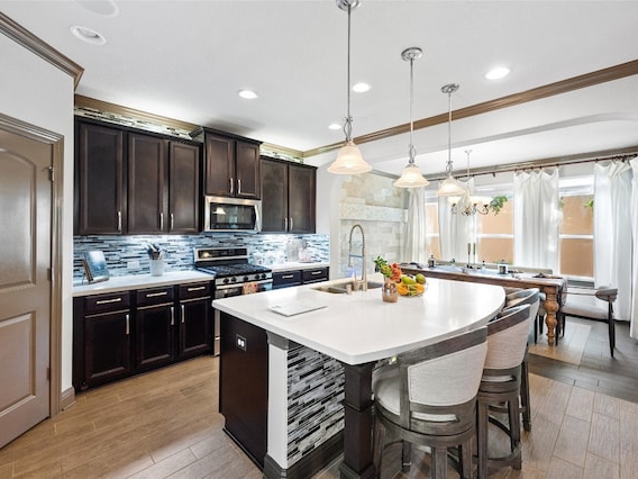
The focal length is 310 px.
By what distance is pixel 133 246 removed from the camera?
11.3 feet

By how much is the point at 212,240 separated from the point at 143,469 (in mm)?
2679

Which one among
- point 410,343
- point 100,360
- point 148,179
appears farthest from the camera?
point 148,179

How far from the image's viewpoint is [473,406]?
1374mm

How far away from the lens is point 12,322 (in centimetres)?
206

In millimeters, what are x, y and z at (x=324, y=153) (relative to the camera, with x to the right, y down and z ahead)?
(82, -1365, 4914)

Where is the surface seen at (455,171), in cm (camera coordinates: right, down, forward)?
(283, -141, 639)

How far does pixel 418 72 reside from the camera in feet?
8.29

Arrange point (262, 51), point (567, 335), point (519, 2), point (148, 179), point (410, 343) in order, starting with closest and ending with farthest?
point (410, 343) < point (519, 2) < point (262, 51) < point (148, 179) < point (567, 335)

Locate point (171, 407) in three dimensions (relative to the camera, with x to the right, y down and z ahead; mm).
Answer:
(-1181, 1344, 2477)

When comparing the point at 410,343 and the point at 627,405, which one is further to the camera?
the point at 627,405

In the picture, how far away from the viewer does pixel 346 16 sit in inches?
74.5

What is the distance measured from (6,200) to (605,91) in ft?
14.8

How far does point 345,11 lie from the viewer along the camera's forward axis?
72.8 inches

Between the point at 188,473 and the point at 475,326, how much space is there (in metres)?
1.86

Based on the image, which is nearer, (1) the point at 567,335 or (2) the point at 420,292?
(2) the point at 420,292

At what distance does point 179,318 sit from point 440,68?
132 inches

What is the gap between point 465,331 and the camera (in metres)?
1.62

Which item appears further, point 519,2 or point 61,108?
point 61,108

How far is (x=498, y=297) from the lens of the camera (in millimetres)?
2297

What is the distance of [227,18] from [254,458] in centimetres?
271

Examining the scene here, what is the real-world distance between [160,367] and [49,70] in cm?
269

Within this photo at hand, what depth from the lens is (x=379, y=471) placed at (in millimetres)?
1574
